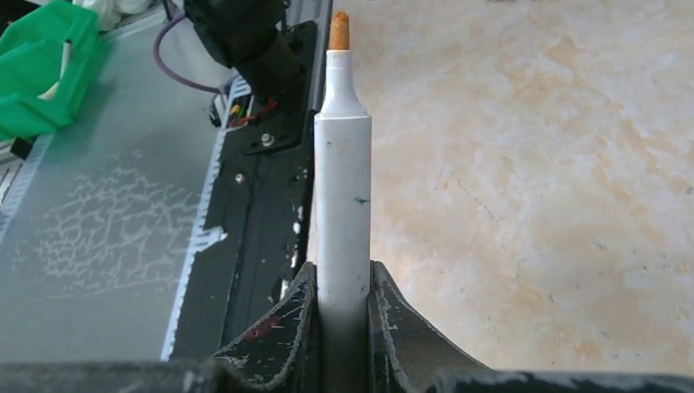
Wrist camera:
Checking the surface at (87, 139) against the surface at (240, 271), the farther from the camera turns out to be the surface at (87, 139).
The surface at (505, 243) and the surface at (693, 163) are 5 inches apart.
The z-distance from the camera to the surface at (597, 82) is 15 inches.
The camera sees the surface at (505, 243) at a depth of 13 inches.
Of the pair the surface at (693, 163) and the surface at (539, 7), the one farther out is the surface at (539, 7).
